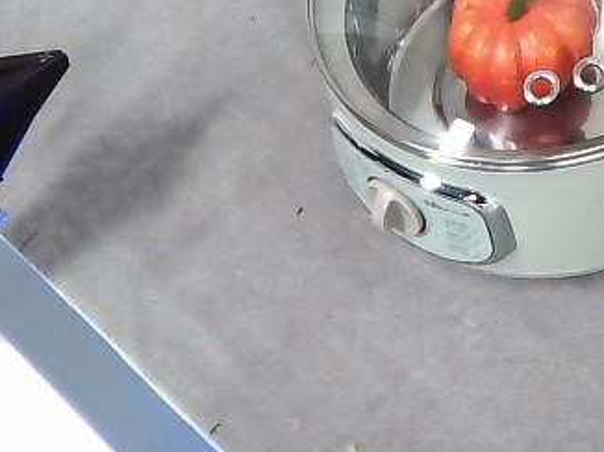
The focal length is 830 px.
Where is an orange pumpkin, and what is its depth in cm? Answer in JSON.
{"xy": [519, 23], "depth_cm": 44.5}
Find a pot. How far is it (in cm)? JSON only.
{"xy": [577, 184], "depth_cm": 38.7}
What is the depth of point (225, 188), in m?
0.590
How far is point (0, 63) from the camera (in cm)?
47.7
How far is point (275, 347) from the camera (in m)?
0.530
